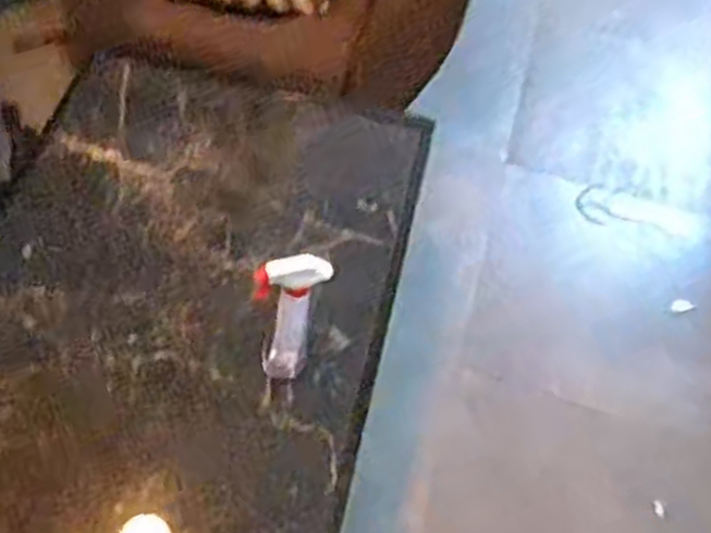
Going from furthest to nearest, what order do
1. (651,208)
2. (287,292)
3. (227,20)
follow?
1. (651,208)
2. (227,20)
3. (287,292)

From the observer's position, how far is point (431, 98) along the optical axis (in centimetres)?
213.7

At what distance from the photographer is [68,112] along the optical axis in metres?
1.392

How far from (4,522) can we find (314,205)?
66.9 centimetres

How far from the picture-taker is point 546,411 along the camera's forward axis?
6.436 feet

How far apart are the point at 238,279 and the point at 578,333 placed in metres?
1.145

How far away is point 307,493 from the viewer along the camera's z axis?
1064mm

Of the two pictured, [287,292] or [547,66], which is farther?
[547,66]

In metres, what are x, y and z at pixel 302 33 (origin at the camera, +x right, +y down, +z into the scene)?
(-0.119, -0.501, 1.777)

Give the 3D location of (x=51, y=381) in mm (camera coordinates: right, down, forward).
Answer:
(-408, 157, 1063)

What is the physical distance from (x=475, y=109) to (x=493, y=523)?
0.977m

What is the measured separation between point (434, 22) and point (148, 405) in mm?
1032

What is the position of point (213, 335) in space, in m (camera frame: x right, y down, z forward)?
(-0.205, 0.100, 1.177)

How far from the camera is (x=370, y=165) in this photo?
1.354 m

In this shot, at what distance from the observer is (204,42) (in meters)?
1.860

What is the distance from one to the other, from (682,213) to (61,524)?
156.8cm

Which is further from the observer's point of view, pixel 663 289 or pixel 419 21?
pixel 663 289

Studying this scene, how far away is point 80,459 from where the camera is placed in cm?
102.4

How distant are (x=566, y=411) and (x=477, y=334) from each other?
0.254 m

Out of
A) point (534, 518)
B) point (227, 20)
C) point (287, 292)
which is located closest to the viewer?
point (287, 292)

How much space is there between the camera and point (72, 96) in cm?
140.3

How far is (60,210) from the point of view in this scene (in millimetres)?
1242

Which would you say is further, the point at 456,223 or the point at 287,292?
the point at 456,223
